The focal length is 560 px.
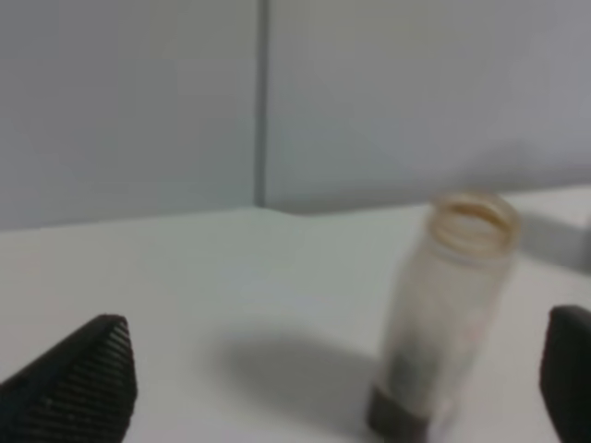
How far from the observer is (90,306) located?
389 millimetres

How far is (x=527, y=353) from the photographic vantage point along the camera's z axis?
388 millimetres

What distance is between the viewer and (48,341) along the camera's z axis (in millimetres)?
359

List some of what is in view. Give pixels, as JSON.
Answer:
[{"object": "bottle", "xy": [444, 313]}]
